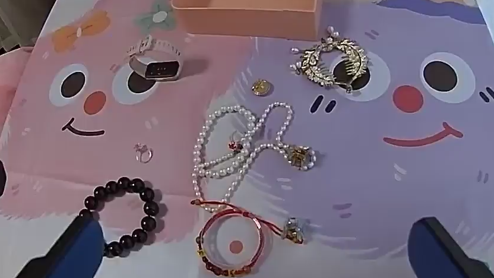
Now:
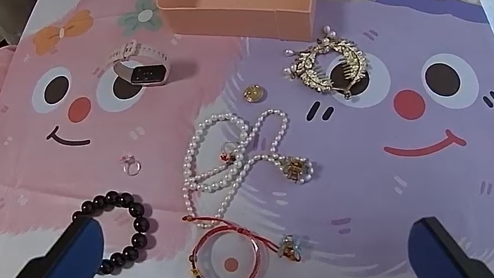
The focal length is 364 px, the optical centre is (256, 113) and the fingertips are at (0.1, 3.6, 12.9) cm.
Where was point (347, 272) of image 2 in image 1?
[348, 255]
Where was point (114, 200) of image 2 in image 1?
[126, 185]
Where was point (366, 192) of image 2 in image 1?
[366, 179]
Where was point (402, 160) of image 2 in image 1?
[401, 149]
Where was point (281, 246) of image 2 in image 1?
[284, 228]
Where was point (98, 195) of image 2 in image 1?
[111, 181]
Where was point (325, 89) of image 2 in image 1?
[328, 84]
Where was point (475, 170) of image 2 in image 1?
[472, 160]
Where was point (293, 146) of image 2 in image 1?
[297, 136]
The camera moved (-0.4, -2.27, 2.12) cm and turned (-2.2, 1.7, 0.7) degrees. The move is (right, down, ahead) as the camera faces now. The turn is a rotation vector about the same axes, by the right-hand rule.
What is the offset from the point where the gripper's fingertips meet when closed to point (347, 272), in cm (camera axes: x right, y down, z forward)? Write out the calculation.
Match in image 1: (348, 255)
Lens distortion: too large to triangulate
Depth by eye ≈ 27.9 cm
Right of the camera ≈ 7.7 cm
Down from the camera ≈ 13.4 cm
Offset = (right, down, depth) − fingertips = (7.7, 13.4, 27.9) − (0.1, 3.6, 12.9) = (7.6, 9.8, 15.0) cm
Between the fingers? no
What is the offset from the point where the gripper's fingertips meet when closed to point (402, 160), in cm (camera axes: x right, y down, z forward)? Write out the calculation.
Match in image 1: (401, 149)
Lens distortion: small
Corrected for the turn = (401, 149) rotated by (2.2, -1.7, -0.7) degrees = (389, 133)
Parallax in y = 133 − 160 = -27 px
Pixels from centre = 133 − 113 = 20 px
Depth = (focal length × move down − pixels from centre × move ahead) / parallax = (364 × (-2.27) − 20 × 2.12) / (-27) = (-826.28 − 42.4) / (-27) = -868.68 / (-27) = 32.2 cm
Right of the camera ≈ 13.8 cm
Down from the camera ≈ 4.4 cm
Offset = (right, down, depth) − fingertips = (13.8, 4.4, 32.2) − (0.1, 3.6, 12.9) = (13.7, 0.8, 19.3) cm
Between the fingers? no
